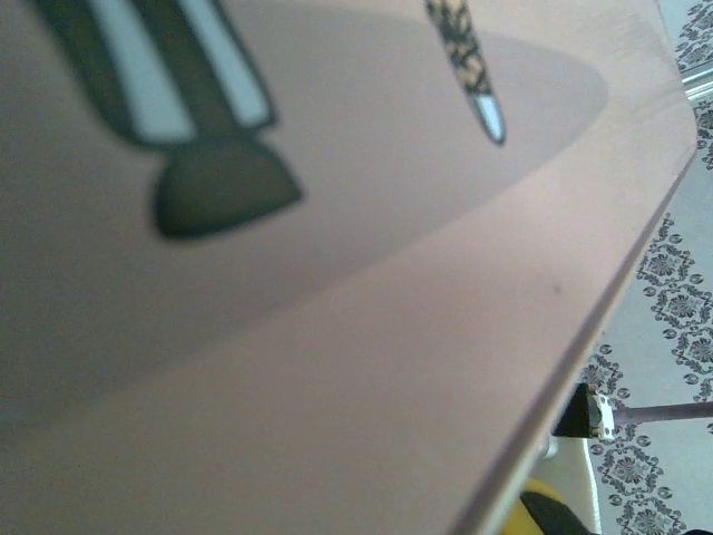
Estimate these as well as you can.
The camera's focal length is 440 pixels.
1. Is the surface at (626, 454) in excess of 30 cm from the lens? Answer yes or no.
Yes.
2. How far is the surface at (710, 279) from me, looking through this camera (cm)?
Approximately 56.6 cm.
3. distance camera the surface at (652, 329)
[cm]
Approximately 57.7 cm.
